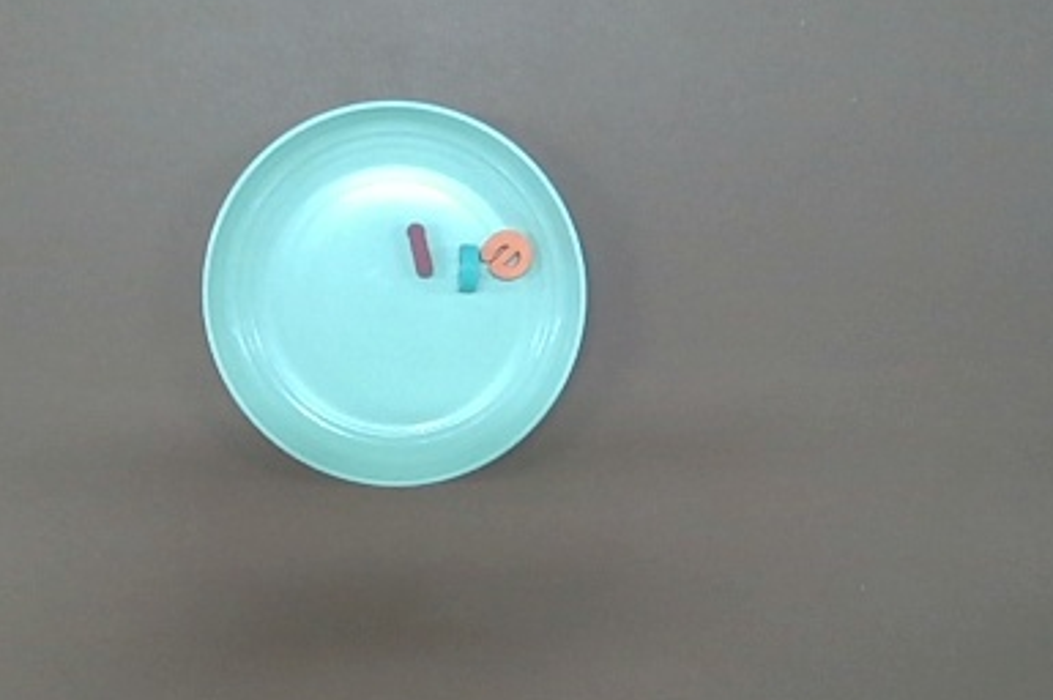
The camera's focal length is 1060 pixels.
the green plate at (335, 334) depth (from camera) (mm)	567
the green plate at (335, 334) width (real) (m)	0.20
